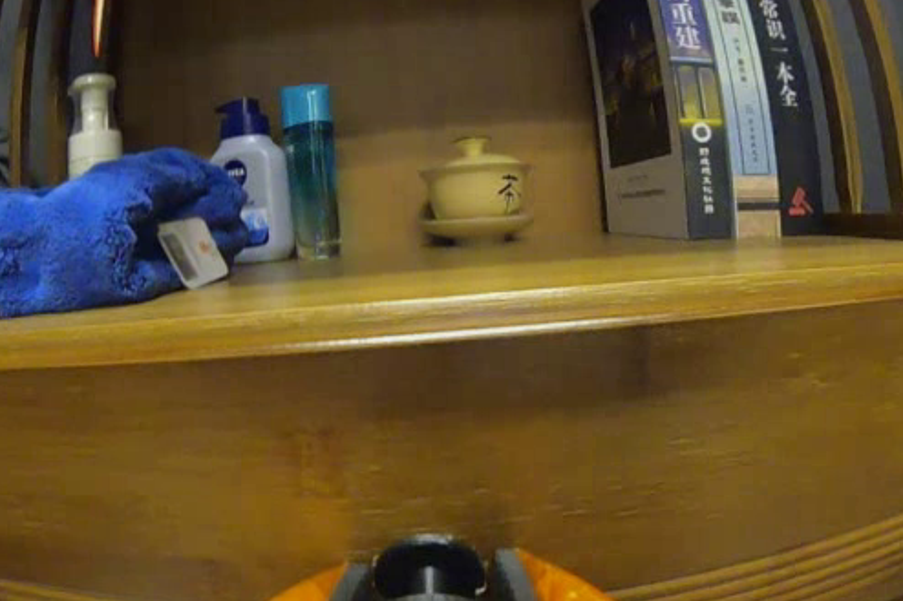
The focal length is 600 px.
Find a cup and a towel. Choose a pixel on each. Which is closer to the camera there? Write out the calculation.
Cup: pixel (476, 189), depth ≈ 41.5 cm
Towel: pixel (44, 242), depth ≈ 18.2 cm
Comparison: 18.2 < 41.5
Answer: towel
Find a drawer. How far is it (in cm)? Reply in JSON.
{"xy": [417, 470], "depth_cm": 14.4}
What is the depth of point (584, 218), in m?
0.509
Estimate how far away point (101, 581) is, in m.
0.148
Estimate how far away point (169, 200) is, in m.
0.244
